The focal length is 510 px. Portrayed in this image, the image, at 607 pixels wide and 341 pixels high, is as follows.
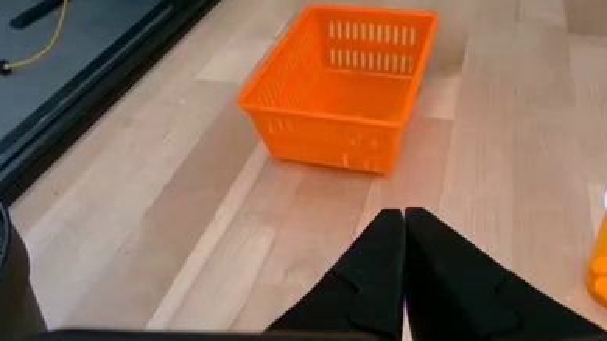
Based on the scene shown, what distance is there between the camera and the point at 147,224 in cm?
33.4

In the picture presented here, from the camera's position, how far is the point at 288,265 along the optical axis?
29.9 centimetres

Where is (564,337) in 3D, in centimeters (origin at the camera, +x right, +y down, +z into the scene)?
(2.9, 1.8, 5.4)

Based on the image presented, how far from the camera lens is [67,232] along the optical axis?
0.34 meters

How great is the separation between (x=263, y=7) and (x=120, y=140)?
0.25 metres

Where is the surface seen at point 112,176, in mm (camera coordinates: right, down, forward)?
(-136, 4, 372)

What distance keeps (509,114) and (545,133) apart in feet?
0.11

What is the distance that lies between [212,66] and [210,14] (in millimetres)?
115

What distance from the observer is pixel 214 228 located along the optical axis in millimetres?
327

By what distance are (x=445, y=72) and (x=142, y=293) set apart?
299 mm

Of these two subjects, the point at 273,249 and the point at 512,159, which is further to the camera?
the point at 512,159

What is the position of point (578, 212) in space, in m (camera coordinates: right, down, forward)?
(0.172, 0.026, 0.303)

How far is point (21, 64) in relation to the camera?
2228 millimetres

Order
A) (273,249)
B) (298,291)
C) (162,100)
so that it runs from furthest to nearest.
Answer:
(162,100) > (273,249) > (298,291)

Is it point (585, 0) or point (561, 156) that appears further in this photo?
point (585, 0)

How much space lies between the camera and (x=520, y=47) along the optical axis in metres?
0.45

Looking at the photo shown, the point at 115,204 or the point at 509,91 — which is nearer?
the point at 115,204

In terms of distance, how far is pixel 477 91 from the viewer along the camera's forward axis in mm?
408

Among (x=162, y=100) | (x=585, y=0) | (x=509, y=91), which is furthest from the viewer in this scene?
(x=585, y=0)

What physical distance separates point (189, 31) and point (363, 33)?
205 millimetres

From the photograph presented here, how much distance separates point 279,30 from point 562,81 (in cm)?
27.7

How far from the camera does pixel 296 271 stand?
0.971 feet

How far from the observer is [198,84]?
45.4cm
